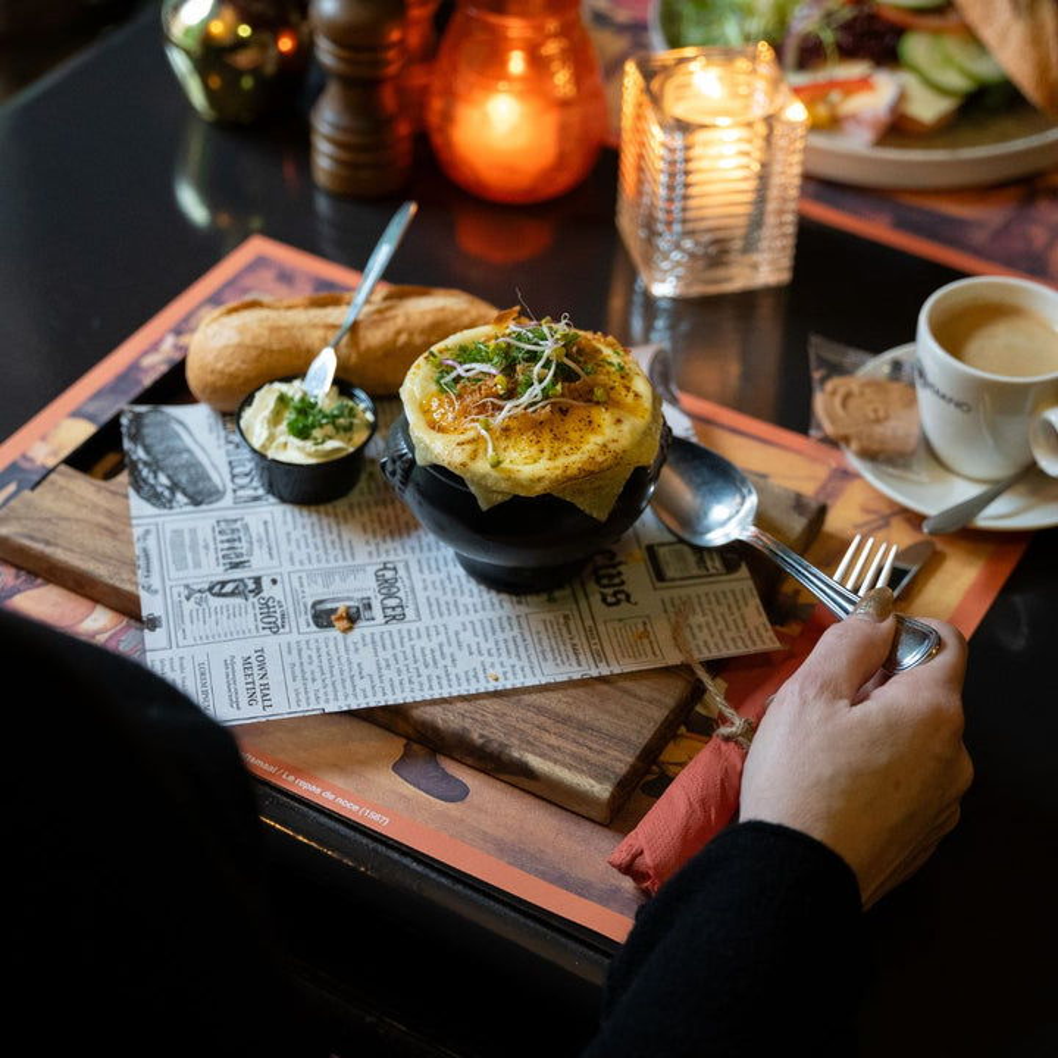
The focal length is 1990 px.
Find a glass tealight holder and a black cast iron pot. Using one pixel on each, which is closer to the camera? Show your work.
Glass tealight holder: at (709, 169), depth: about 116.8 cm
Black cast iron pot: at (513, 523), depth: about 94.5 cm
Depths: 94.5 < 116.8
Closer: black cast iron pot
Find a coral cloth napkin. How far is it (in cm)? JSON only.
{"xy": [709, 772], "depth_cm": 92.1}
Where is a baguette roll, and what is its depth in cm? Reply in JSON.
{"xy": [312, 325], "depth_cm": 108.4}
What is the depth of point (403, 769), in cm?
94.5
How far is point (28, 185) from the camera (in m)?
1.266
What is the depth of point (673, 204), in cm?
118.0
